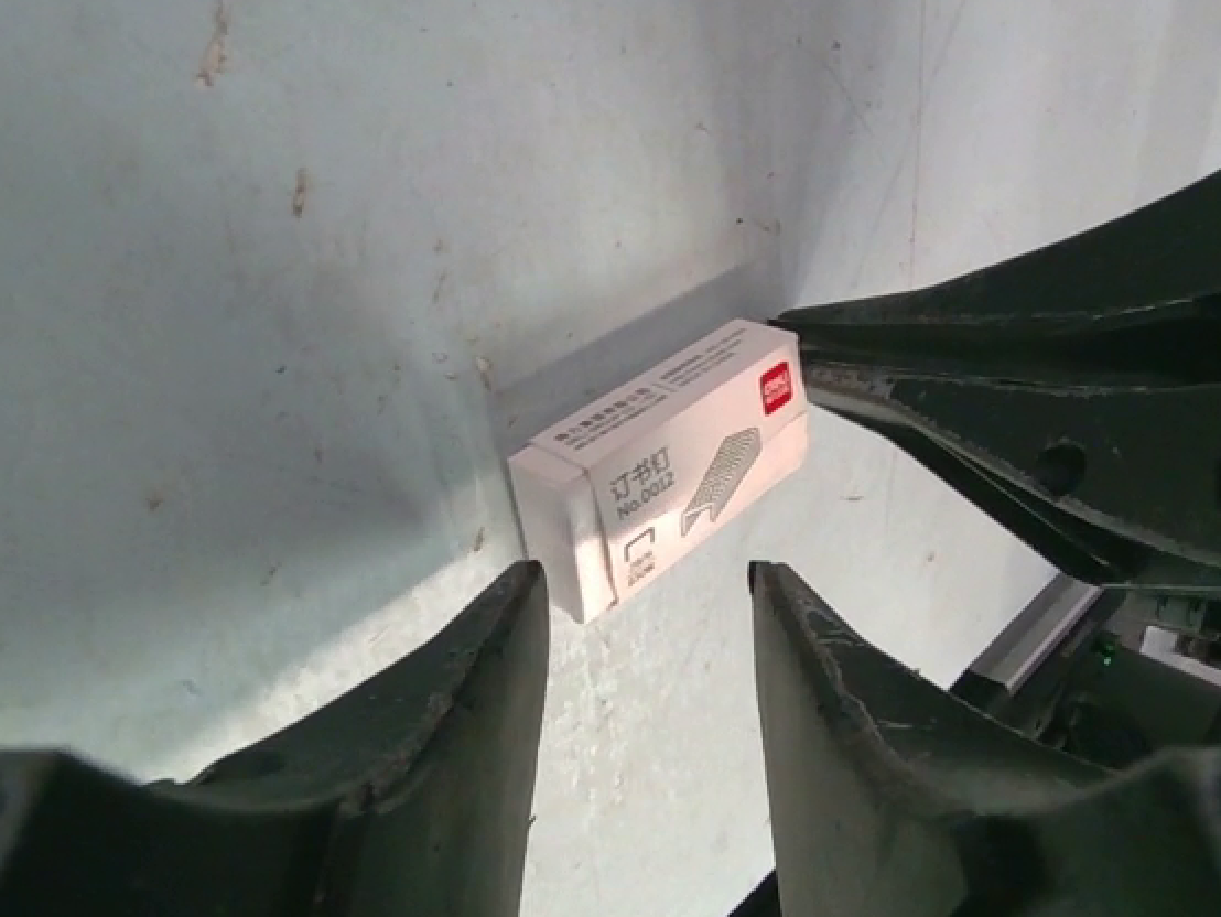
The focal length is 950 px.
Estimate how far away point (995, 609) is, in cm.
36.2
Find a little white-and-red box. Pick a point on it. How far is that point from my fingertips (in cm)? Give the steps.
Where the fingertips would meet: at (647, 581), depth: about 14.9 cm
Little white-and-red box: at (635, 477), depth: about 15.6 cm
Ahead = object depth - fingertip depth = 15.6 - 14.9 = 0.7 cm
Right of the fingertips: about -0.2 cm
Down from the fingertips: about -1.6 cm
Total distance = sqrt(ahead^2 + right^2 + down^2) = sqrt(0.7^2 + (-0.2)^2 + (-1.6)^2) = 1.8 cm
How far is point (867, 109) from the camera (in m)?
0.202
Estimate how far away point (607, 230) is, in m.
0.158
